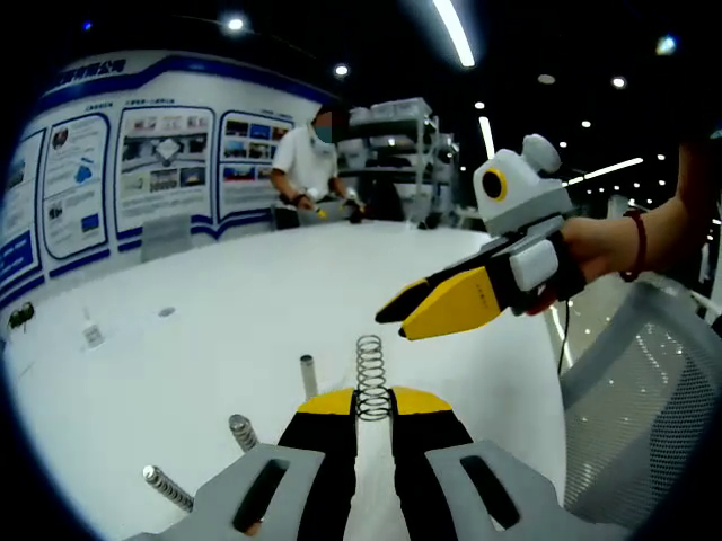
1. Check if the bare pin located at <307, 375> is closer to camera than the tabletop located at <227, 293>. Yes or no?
yes
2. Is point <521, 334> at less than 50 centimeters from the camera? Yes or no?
yes
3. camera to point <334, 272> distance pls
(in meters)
0.588 meters
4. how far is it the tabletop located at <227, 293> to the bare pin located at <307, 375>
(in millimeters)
347 millimeters
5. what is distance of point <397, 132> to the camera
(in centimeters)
242.3 centimeters
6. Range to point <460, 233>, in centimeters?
135.9 centimeters
